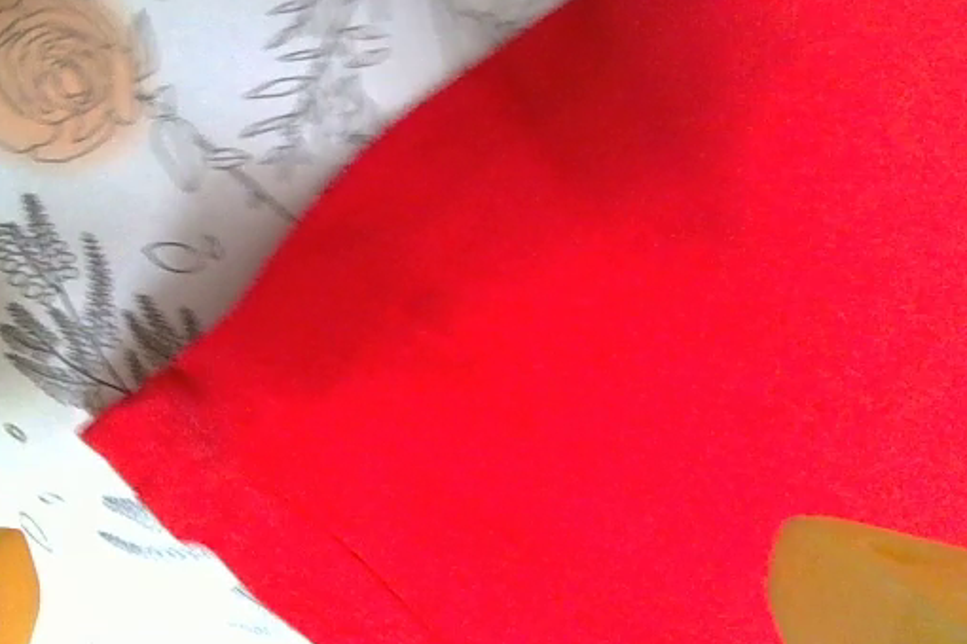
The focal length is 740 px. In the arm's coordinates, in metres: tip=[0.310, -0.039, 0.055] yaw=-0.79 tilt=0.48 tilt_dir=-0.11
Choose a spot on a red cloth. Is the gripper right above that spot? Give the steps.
Red cloth: pixel (639, 304)
Going straight down, the gripper lands at: (309, 444)
Error right in the picture ≈ 0.071 m
Error up in the picture ≈ 0.021 m
Picture right, in the arm's axes = (cos(yaw), sin(yaw)) = (cos(-0.79), sin(-0.79)) = (0.704, -0.710)
Picture up, in the arm's axes = (-sin(yaw), cos(yaw)) = (0.710, 0.704)
Move = error right × picture right + error up × picture up = 0.071 × (0.704, -0.710) + 0.021 × (0.710, 0.704) = (0.065, -0.036) m
Target = tip + move = (0.310, -0.039) + (0.065, -0.036) = (0.375, -0.075) m
Distance to move = √(0.065² + (-0.036)²) = 0.074 m
Lined up (within 0.02 m)? 0.074 ≥ 0.02, so no
